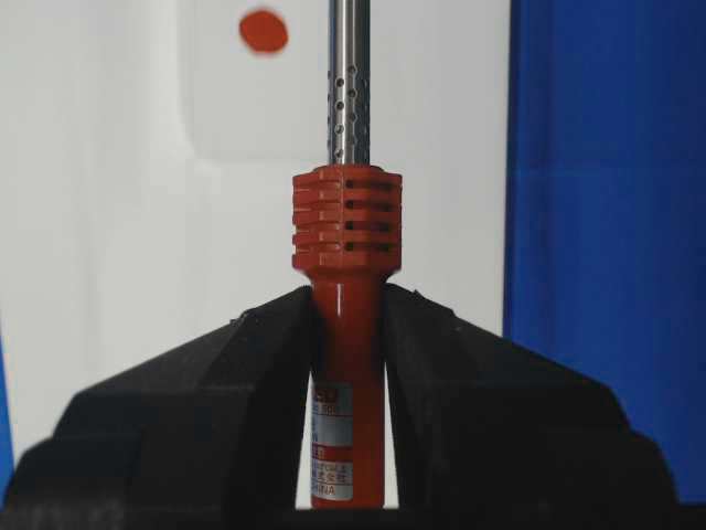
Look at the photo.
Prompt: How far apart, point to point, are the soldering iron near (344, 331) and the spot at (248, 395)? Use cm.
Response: ~7.2 cm

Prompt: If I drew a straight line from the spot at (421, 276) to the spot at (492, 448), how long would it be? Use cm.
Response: ~25.0 cm

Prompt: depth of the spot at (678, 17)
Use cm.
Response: ~33.0 cm

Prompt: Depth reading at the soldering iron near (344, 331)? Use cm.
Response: ~15.1 cm

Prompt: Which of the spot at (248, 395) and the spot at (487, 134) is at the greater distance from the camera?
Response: the spot at (487, 134)

